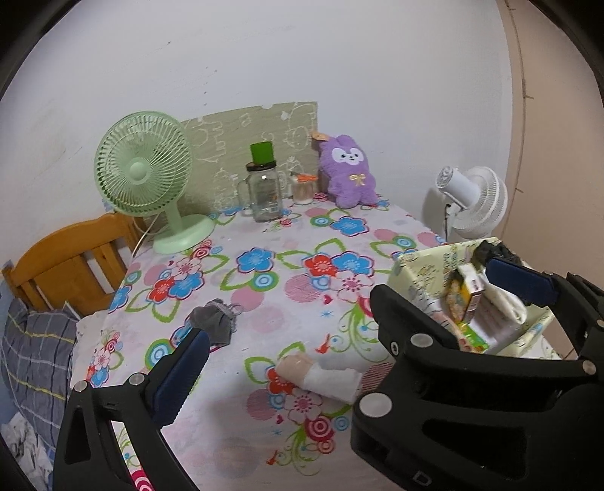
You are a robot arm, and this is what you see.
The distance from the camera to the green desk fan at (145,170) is 32 cm.
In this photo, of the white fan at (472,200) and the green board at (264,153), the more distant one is the white fan.
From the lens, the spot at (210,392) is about 22 cm away.
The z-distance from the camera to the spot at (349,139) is 59 cm.
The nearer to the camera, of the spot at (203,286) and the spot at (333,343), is the spot at (333,343).
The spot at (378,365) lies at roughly 24 cm from the camera.
